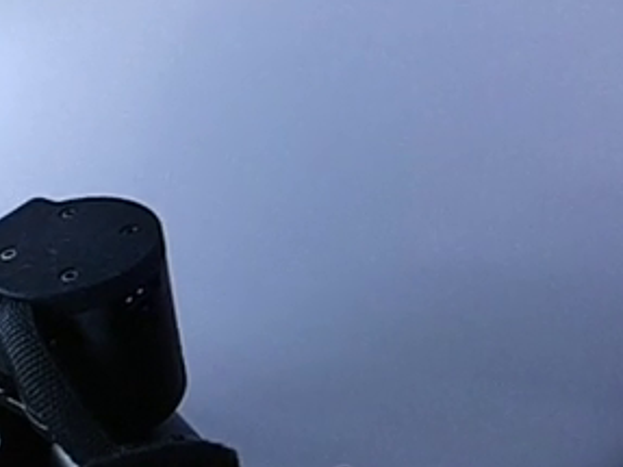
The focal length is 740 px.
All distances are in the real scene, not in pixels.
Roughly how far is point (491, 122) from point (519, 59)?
0.06 m

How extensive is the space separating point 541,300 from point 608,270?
7.4 cm

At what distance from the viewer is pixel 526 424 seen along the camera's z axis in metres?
0.67

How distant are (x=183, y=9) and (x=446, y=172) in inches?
10.56

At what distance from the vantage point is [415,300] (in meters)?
0.65

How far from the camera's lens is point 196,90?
0.62 m

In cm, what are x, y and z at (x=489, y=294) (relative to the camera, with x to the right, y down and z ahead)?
(16.1, 5.4, 65.8)

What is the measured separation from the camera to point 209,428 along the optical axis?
2.148 ft

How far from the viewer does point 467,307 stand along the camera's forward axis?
0.66 meters

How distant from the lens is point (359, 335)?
65.4 cm

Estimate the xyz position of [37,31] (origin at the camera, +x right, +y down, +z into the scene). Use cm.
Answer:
(-23.9, -17.7, 60.6)

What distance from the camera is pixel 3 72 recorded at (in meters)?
0.61

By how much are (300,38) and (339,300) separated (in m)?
0.23

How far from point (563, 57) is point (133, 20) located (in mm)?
380

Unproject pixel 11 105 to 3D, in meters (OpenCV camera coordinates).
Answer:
(-0.262, -0.114, 0.612)

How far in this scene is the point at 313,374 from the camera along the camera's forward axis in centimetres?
65.6

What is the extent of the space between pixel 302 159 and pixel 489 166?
0.17 metres

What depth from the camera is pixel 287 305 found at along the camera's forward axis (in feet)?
2.12
